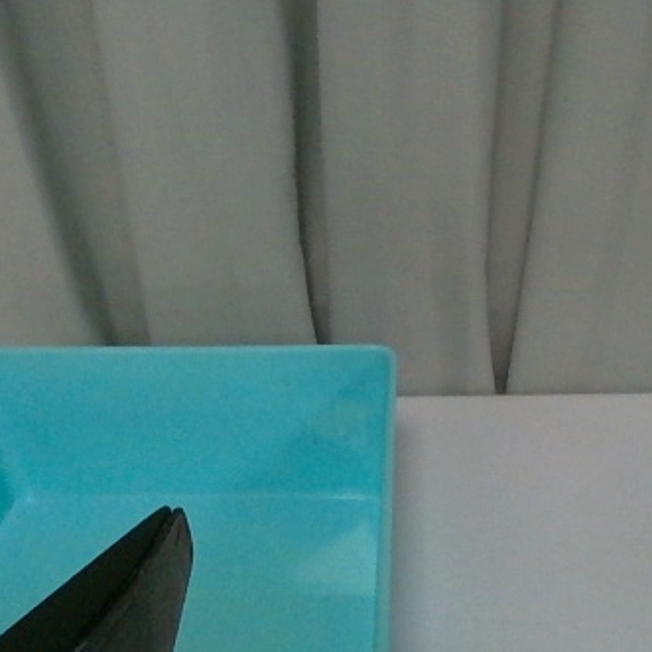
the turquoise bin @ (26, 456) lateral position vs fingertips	242 mm left
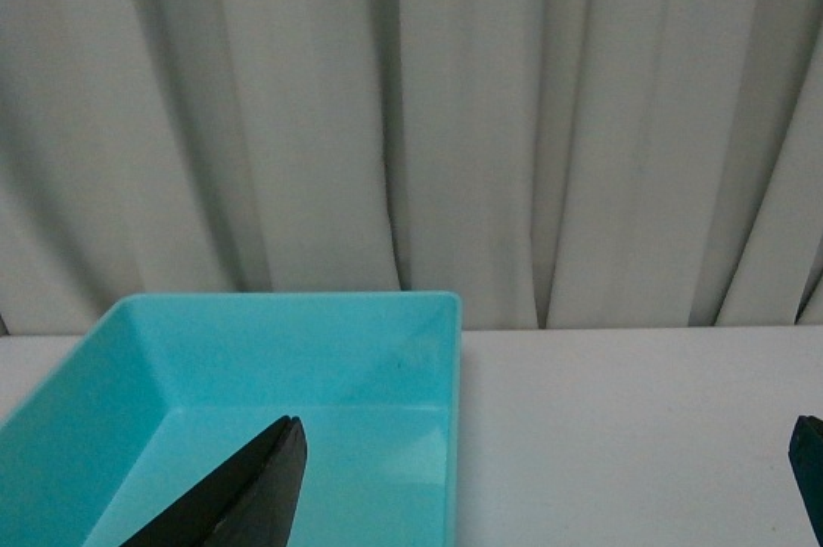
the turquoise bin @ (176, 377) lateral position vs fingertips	244 mm left
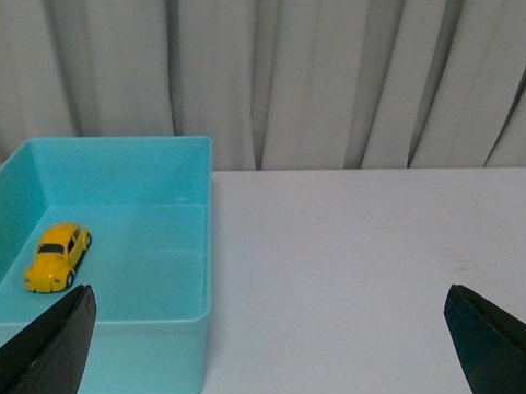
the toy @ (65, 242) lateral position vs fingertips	174 mm left
